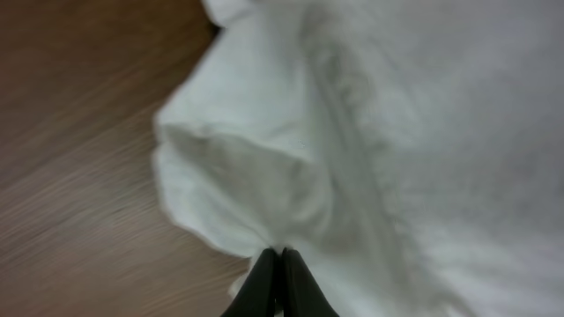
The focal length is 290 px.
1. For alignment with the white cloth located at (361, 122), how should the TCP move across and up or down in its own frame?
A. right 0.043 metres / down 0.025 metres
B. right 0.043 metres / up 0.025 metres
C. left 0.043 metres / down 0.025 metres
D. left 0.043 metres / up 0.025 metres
B
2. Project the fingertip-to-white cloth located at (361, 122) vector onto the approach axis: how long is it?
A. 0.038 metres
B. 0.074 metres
B
